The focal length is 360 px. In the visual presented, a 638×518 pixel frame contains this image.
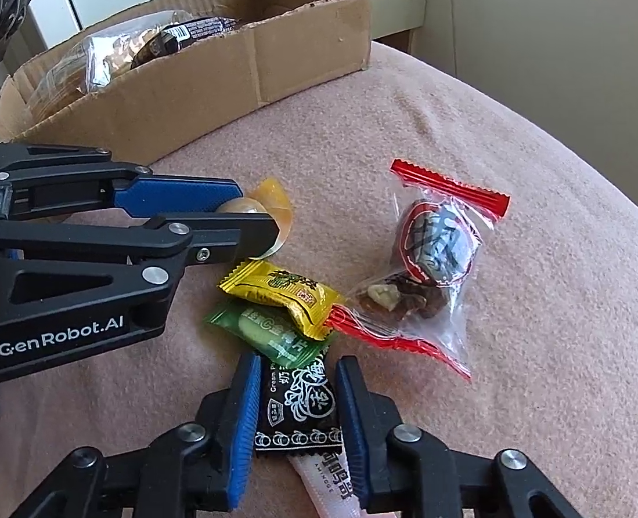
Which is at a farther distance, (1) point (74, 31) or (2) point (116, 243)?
(1) point (74, 31)

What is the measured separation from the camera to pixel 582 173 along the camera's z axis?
185 mm

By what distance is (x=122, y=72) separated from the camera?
6.27 inches

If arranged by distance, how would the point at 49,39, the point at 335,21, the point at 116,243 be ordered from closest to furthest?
the point at 116,243
the point at 335,21
the point at 49,39

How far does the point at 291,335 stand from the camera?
12.5 centimetres

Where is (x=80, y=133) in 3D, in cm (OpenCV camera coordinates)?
(-11.5, -6.4, 13.9)

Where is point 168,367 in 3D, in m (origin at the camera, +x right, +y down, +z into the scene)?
(-0.057, 0.041, 0.123)

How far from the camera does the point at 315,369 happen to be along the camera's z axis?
0.118 metres

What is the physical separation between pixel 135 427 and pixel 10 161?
4.59 inches

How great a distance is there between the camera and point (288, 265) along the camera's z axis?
0.150 meters

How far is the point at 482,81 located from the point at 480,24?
0.116m

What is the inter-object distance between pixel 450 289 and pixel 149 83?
164 millimetres

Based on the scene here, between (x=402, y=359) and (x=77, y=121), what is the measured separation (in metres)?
0.179

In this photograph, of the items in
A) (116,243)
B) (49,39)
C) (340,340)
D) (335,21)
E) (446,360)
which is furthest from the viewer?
(49,39)

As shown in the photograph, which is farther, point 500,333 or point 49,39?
point 49,39

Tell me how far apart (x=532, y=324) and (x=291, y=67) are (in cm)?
19.4

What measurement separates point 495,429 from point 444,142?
0.154 metres

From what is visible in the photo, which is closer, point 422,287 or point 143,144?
point 422,287

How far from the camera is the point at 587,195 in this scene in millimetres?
174

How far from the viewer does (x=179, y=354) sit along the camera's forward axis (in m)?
0.126

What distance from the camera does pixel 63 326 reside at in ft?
0.210

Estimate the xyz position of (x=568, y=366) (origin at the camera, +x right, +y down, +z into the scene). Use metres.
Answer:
(0.108, 0.044, 0.121)

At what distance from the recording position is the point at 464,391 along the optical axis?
0.119 metres
